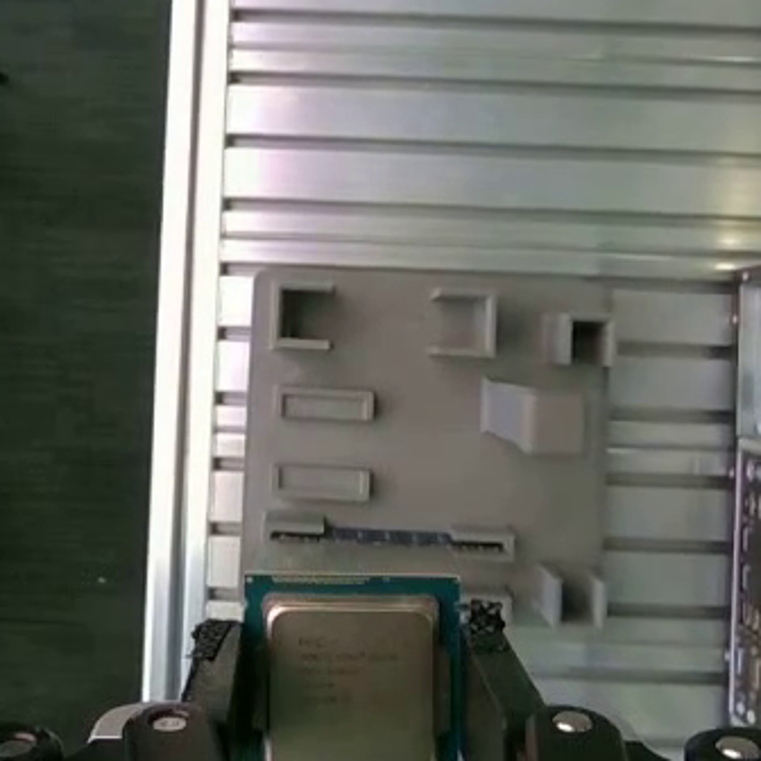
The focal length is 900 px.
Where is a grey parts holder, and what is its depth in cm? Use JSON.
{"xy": [426, 408], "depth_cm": 54.4}
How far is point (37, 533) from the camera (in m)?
1.399
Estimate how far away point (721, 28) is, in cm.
55.5
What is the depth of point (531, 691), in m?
0.127
